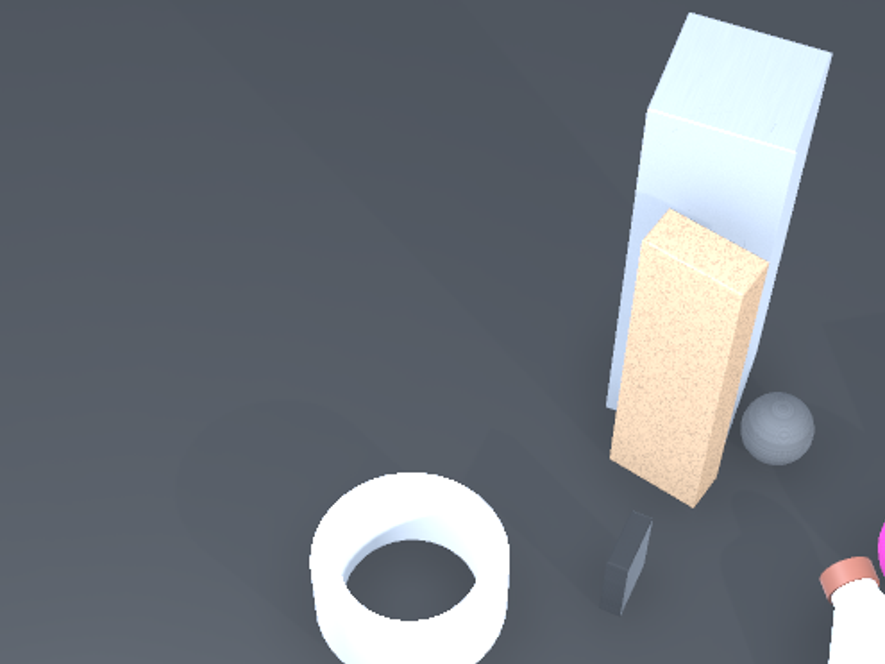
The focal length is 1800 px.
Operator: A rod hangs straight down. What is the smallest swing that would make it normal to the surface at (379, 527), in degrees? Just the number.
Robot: 90
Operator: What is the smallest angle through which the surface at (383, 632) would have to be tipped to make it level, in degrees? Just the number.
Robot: 1
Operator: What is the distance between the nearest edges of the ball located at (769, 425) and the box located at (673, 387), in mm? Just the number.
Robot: 19
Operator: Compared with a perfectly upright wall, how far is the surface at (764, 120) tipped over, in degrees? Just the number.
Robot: 90
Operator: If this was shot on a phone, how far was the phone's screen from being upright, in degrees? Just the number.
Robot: 54
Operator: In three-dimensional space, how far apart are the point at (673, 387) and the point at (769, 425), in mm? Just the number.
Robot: 91
